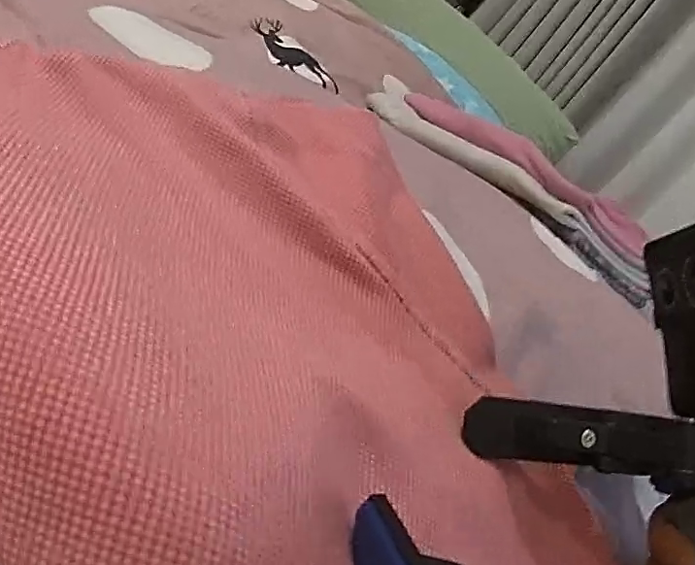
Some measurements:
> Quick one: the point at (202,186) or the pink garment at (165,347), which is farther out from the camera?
The point at (202,186).
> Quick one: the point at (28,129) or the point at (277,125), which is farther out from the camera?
The point at (277,125).
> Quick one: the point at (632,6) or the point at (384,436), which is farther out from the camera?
The point at (632,6).
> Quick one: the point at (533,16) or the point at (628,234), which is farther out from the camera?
The point at (533,16).
